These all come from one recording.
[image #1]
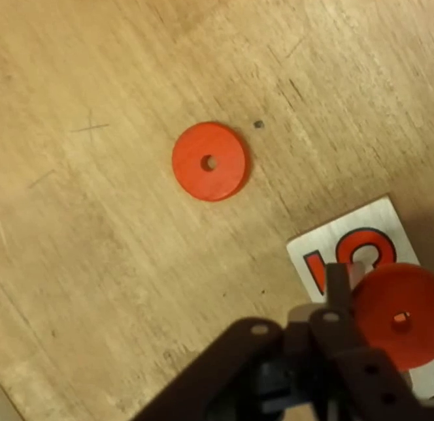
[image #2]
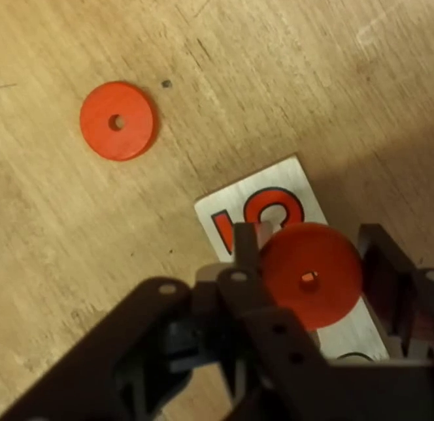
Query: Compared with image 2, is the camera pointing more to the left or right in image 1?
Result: Left.
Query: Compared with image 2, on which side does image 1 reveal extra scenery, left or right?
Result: Left.
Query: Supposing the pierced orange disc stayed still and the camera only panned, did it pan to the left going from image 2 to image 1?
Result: Yes.
